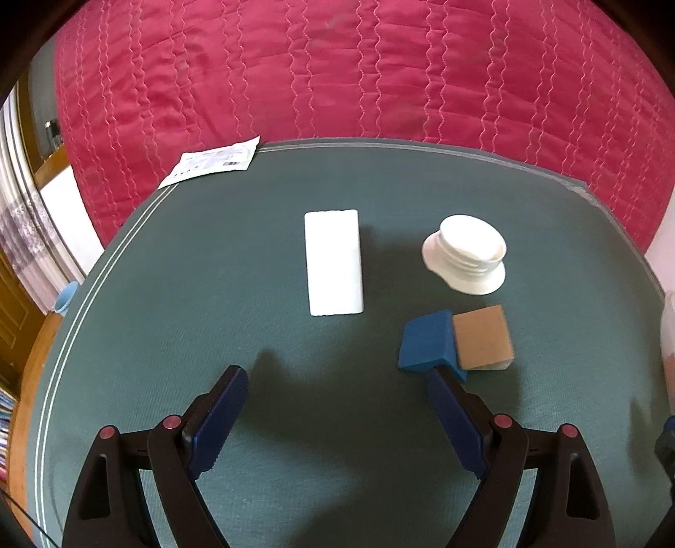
### Measuring horizontal pixel position from the image's left edge, is the long white block at (333, 261) farther from that edge than the white round cap at (464, 253)?
no

### Which way should the camera pan to bring the blue-and-tan block at (458, 342) to the middle of the frame: right or left?
right

### Rotate the picture 90 degrees clockwise: which edge, top or bottom, is the white round cap at (464, 253) now closer to?
bottom

### Rotate the picture so its right edge becomes the top. Is the blue-and-tan block at (458, 342) now below or above the long white block at (333, 261)?
above

